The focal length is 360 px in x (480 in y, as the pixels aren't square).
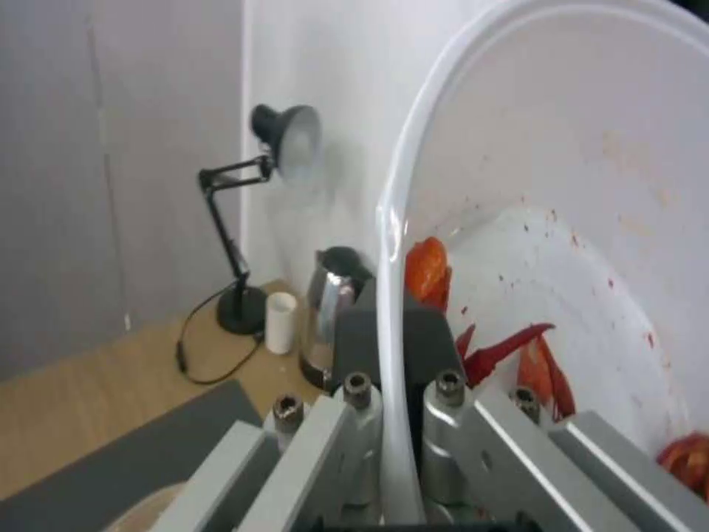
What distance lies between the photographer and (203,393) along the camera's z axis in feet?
2.446

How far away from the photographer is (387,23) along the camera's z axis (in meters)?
0.683

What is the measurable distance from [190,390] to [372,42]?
64.9 centimetres

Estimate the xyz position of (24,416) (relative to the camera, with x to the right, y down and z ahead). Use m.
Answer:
(-0.585, 0.195, 0.635)

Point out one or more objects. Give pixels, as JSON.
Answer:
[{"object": "bowl", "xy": [561, 222]}]

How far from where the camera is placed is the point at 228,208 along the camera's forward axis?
4.118ft

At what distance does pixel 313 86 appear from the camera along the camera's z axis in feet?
2.887

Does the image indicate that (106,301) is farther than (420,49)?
Yes

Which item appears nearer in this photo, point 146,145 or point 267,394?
point 267,394

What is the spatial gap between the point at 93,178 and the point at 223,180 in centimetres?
48.5

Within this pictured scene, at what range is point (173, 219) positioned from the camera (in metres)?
1.189

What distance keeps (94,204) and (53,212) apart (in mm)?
99

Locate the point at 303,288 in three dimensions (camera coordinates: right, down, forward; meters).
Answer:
(-0.151, 0.044, 1.070)

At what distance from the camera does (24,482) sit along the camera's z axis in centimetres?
55.8

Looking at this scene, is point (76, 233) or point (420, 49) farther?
point (76, 233)

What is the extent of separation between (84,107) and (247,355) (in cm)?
68.2

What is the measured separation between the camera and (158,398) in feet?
2.342

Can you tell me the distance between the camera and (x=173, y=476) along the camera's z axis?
0.608m
